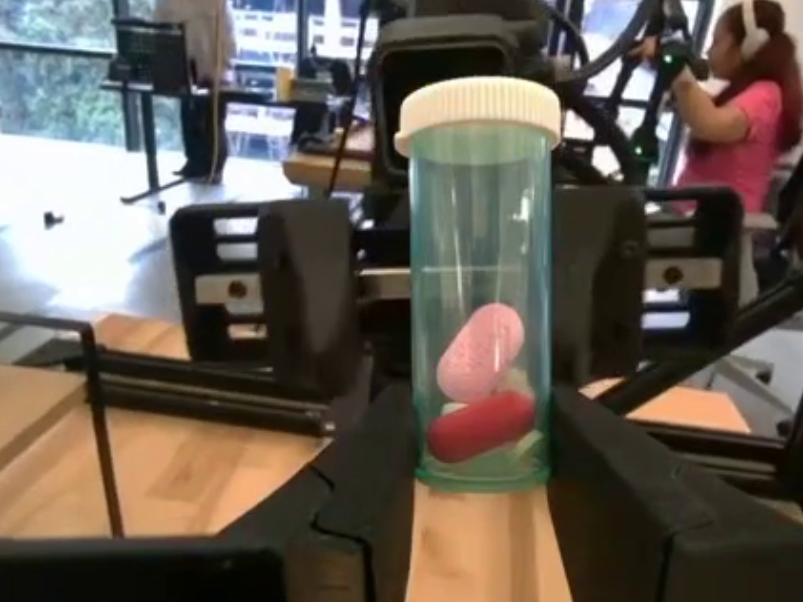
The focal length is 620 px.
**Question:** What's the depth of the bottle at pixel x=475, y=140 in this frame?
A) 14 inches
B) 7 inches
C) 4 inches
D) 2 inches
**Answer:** C

